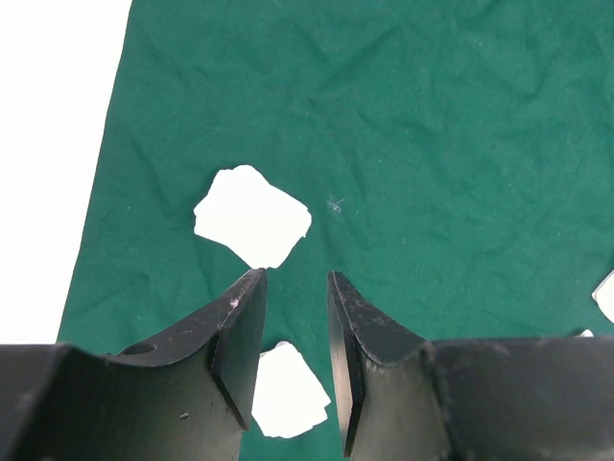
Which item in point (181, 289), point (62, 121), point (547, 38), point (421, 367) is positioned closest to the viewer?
point (421, 367)

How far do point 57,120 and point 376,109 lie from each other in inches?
8.02

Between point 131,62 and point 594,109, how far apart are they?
35.5 centimetres

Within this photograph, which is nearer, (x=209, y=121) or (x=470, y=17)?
(x=209, y=121)

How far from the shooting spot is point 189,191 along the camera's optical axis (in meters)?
0.248

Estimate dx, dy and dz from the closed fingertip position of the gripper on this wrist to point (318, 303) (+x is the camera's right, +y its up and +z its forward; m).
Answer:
(0.012, -0.036, 0.142)

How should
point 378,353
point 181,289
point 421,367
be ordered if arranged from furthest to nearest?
point 181,289, point 378,353, point 421,367

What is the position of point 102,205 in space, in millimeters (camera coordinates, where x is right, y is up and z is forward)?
(-132, 20, 237)

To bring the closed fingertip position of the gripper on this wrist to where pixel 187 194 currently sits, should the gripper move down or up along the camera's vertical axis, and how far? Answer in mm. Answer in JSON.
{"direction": "up", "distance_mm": 44}

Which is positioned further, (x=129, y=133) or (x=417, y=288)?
(x=417, y=288)

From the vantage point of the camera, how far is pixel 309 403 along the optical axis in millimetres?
306

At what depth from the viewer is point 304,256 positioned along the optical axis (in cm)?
27.9

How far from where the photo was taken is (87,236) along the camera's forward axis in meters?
0.239

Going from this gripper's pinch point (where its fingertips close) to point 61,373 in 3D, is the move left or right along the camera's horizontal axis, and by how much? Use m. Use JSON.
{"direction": "left", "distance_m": 0.016}

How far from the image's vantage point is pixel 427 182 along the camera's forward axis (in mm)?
289

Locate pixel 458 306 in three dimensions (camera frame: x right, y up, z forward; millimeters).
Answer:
(129, -61, 325)

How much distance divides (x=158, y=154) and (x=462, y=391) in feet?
0.797

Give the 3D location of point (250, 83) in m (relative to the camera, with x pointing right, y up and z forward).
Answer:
(-0.038, 0.099, 0.241)

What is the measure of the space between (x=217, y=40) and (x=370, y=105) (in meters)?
0.109

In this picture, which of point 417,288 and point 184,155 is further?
point 417,288

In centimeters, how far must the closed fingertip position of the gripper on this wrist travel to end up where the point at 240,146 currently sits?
13.1

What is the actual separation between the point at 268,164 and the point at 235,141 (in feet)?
0.086

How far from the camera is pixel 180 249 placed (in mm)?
256

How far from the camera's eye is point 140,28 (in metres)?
0.219

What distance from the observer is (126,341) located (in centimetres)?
26.1

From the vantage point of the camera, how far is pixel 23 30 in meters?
0.207

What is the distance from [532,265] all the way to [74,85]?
1.234ft
